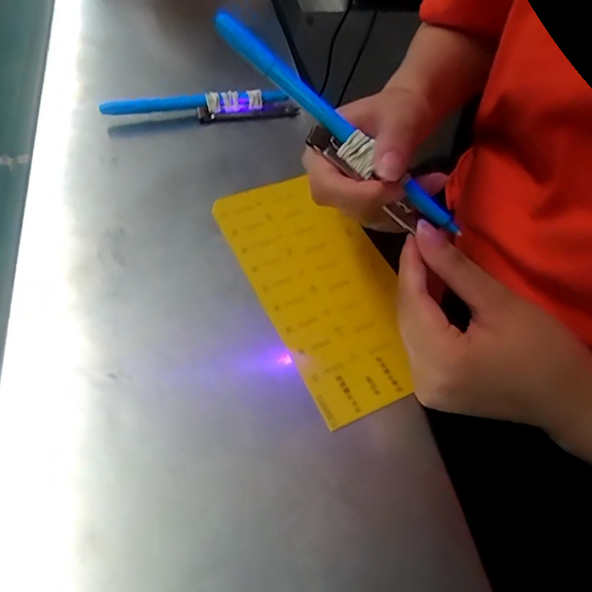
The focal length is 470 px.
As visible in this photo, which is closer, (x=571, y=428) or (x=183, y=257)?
(x=571, y=428)

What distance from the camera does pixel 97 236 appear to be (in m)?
0.323

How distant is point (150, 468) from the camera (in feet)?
0.818

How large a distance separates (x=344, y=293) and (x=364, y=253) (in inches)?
1.57

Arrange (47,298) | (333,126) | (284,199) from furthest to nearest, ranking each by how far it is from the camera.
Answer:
(284,199)
(47,298)
(333,126)

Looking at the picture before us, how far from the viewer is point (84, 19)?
1.720 feet

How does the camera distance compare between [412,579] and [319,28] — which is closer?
[412,579]

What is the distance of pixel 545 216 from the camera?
1.029 ft

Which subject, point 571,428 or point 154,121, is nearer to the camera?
point 571,428

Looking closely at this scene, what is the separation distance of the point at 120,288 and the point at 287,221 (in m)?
0.130

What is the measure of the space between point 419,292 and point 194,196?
7.98 inches

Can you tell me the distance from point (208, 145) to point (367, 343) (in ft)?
0.706

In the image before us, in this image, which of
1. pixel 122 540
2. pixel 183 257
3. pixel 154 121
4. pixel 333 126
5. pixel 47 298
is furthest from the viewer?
pixel 154 121

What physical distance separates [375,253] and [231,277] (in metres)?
0.105

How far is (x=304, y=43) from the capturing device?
0.676 m

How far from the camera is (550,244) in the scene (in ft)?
1.039

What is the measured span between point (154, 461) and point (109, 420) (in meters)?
0.034

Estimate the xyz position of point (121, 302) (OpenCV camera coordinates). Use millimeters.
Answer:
(-110, 4, 299)

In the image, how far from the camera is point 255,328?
306 mm

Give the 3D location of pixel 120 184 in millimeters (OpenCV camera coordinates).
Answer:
(-131, -83, 354)

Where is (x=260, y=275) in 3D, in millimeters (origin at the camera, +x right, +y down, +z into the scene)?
(-25, -14, 328)

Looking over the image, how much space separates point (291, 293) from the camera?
1.051 ft

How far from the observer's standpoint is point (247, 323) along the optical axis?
1.009 feet
